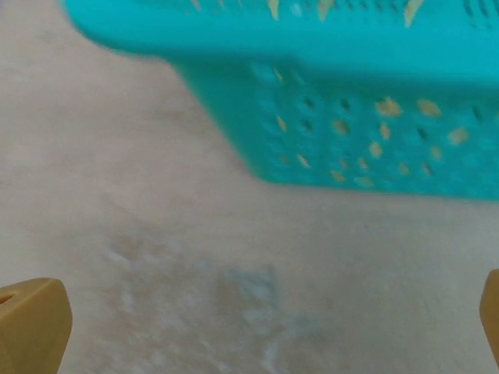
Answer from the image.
alignment offset from the gripper's centerline to the teal basket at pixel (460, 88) (centimeters; count left and down as positive) = -4, -5
